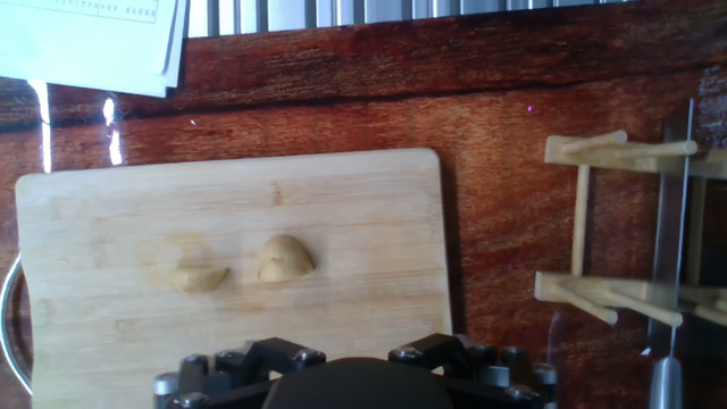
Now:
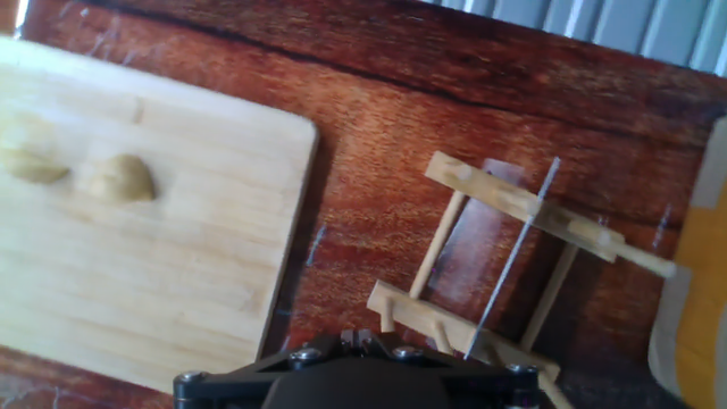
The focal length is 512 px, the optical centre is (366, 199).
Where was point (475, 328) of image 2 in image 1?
[647, 283]
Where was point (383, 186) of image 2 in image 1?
[509, 186]
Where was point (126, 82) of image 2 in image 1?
[256, 171]
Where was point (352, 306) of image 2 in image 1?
[521, 304]
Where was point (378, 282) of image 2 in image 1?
[539, 273]
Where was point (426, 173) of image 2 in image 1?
[545, 159]
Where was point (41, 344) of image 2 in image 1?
out of view
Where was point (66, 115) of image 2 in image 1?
[211, 219]
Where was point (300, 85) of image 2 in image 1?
[405, 122]
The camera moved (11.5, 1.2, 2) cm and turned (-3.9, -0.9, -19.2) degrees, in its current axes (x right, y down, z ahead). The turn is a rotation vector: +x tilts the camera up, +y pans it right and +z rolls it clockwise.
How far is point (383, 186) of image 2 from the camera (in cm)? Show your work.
Same point in image 1: (509, 186)
Lens distortion: small
Without the rotation = (509, 186) rotated by (3.9, 0.9, 19.2) degrees = (520, 201)
Parallax in x = 520 − 383 = 137 px
Pixels from centre = 520 − 366 = 154 px
Depth = (focal length × move right − pixels from centre × move ahead) / parallax = (512 × 11.5 − 154 × 2) / 137 = (5888 − 308) / 137 = 5580 / 137 = 40.7 cm
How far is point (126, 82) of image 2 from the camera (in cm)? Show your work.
Same point in image 1: (256, 171)
Lens distortion: small
Without the rotation = (256, 171) rotated by (3.9, 0.9, 19.2) degrees = (285, 103)
Parallax in x = 285 − 126 = 159 px
Pixels from centre = 285 − 366 = -81 px
Depth = (focal length × move right − pixels from centre × move ahead) / parallax = (512 × 11.5 − (-81) × 2) / 159 = (5888 − (-162)) / 159 = 6050 / 159 = 38.1 cm
